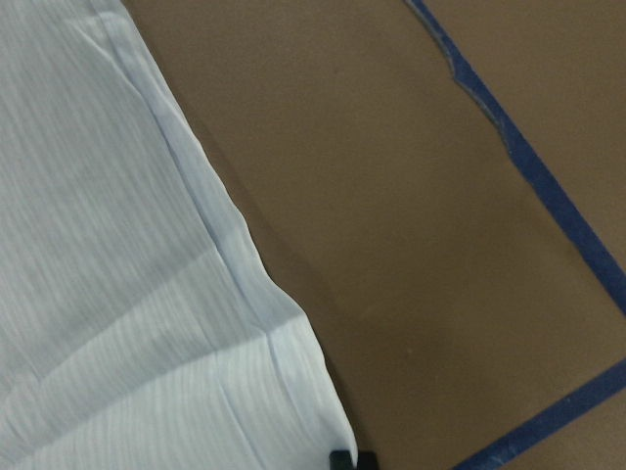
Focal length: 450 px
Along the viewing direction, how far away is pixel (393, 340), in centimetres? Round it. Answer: 20 centimetres.
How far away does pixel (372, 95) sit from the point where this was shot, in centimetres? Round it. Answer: 20 centimetres.
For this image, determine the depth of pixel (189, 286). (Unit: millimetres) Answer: 207 millimetres.
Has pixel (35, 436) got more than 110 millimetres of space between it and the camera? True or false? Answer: True.
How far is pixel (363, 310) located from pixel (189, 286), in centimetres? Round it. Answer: 8 centimetres.
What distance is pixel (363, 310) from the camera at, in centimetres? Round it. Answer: 20 centimetres.
